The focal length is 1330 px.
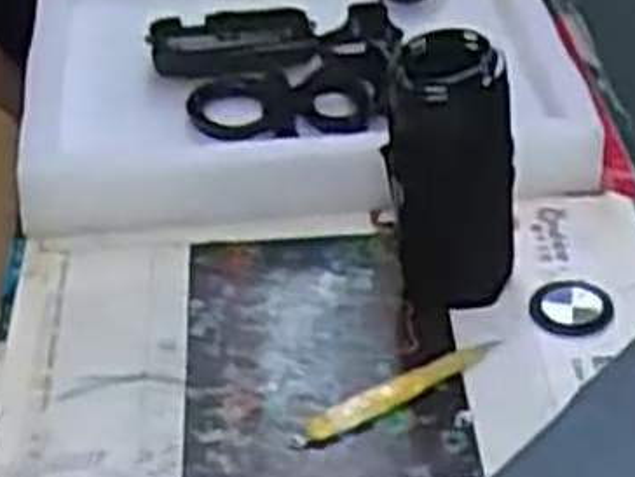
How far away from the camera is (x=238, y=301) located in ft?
2.48

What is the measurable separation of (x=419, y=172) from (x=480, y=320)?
0.09m

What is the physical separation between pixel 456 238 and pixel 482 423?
0.432 feet

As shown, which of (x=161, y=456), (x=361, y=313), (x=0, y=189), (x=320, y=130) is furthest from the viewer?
(x=0, y=189)

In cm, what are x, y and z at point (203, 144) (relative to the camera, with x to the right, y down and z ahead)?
(-7.3, -6.1, 86.3)

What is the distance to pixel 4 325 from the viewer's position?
0.75 meters

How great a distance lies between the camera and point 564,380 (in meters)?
0.69

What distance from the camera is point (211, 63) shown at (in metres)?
0.94

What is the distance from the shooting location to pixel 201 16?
92.8 centimetres

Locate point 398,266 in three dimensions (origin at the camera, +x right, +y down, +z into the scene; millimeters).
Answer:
(48, 16, 778)

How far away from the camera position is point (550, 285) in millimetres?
752

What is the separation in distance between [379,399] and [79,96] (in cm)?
34.8

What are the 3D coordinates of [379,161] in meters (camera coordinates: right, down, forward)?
(0.036, -0.045, 0.774)

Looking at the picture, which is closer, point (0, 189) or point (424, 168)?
point (424, 168)

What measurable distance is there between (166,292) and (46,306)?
0.07 meters

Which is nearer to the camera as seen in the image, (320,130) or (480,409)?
(480,409)

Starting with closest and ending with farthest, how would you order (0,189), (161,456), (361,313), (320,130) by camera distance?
(161,456) → (361,313) → (320,130) → (0,189)

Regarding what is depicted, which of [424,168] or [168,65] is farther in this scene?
[168,65]

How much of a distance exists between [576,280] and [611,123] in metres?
0.16

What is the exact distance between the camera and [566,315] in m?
0.73

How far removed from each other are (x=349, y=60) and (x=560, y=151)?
15.4 centimetres

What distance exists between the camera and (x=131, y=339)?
732mm

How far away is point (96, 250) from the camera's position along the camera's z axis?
79.3cm
